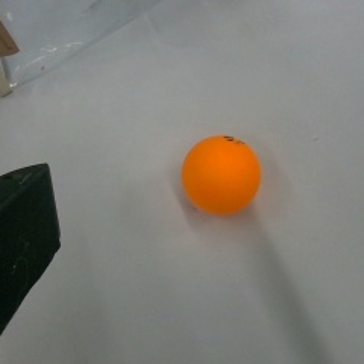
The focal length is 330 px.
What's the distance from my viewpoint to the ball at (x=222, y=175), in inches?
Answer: 6.0 inches
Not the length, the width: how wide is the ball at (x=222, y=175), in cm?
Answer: 3.9 centimeters
